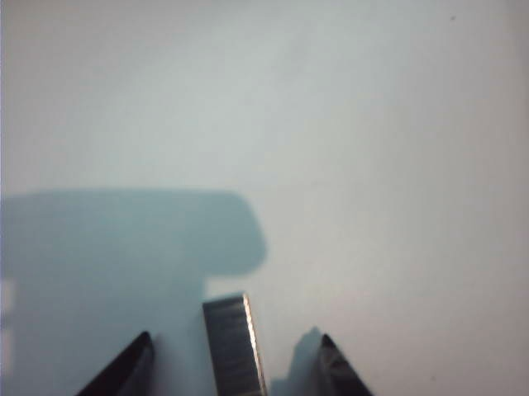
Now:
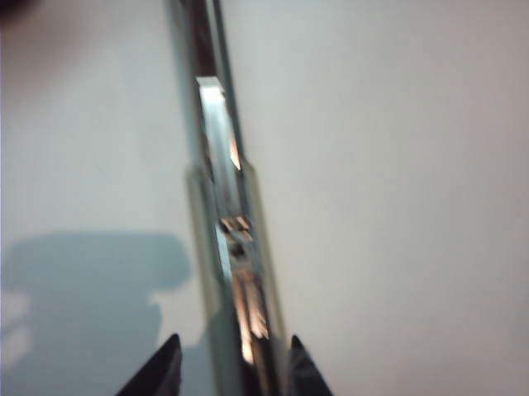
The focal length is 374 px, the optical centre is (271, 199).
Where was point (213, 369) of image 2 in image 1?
out of view
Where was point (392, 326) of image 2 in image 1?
out of view
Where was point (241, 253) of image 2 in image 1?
out of view
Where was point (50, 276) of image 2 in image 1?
[387, 133]
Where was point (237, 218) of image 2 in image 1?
out of view
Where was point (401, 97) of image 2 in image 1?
out of view
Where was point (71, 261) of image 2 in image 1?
[418, 116]
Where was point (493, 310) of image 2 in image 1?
out of view
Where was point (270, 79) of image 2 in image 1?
out of view
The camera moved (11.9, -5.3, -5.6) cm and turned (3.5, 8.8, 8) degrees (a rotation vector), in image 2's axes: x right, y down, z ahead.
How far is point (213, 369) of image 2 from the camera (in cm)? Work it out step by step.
In image 1: out of view, so can't triangulate
Depth by eye: about 18.1 cm
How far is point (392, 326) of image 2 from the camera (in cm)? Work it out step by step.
In image 1: out of view, so can't triangulate
Depth by eye: about 20.1 cm
